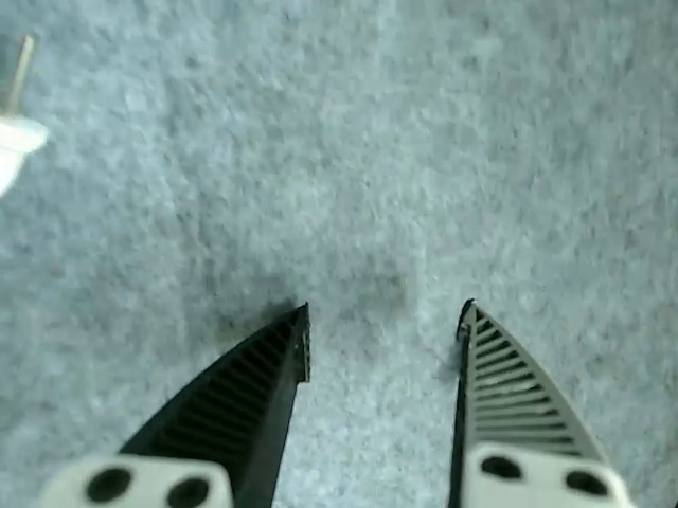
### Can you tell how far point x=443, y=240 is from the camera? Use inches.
5.2 inches

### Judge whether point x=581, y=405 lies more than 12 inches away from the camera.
No

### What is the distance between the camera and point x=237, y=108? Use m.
0.106 metres

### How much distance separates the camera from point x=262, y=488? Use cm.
8.8 centimetres

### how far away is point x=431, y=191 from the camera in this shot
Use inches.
5.0 inches

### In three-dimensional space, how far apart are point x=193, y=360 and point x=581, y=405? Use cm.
13.3 centimetres

